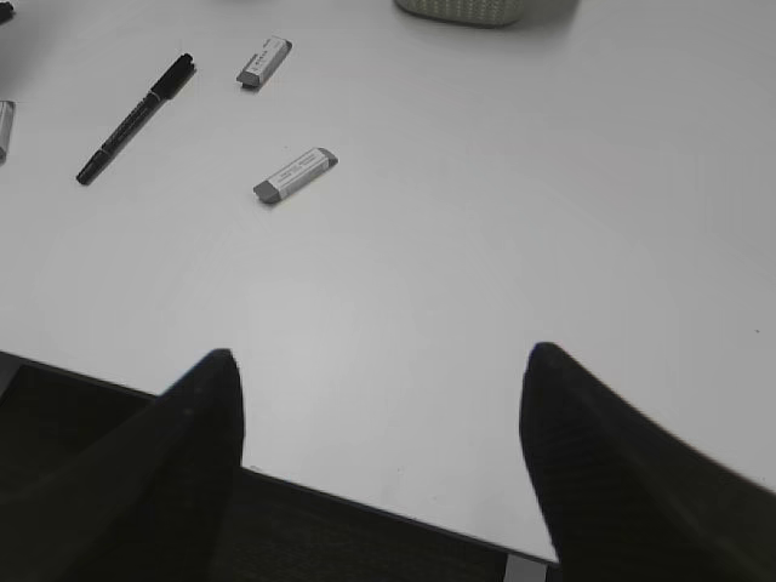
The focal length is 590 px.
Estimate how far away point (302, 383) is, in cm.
34.6
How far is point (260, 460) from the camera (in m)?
0.324
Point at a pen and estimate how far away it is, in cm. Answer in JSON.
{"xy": [176, 75], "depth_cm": 46.9}
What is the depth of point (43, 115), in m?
0.461
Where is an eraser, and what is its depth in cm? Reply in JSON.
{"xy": [306, 169], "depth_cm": 41.8}
